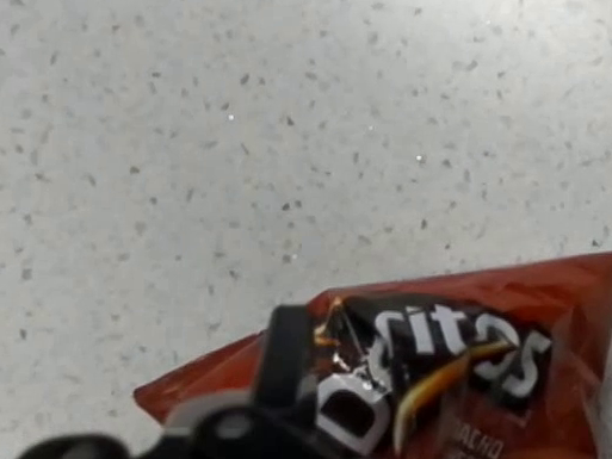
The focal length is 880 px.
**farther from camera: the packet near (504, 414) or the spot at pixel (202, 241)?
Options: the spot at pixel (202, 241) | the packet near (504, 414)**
the spot at pixel (202, 241)

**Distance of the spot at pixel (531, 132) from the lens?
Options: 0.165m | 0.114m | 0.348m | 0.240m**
0.240m

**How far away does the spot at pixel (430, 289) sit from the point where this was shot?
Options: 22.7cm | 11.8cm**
22.7cm

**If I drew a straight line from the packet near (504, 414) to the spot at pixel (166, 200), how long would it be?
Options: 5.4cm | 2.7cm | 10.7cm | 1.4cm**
10.7cm

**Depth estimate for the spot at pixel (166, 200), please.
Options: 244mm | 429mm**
244mm

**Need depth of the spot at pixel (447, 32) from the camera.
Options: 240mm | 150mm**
240mm

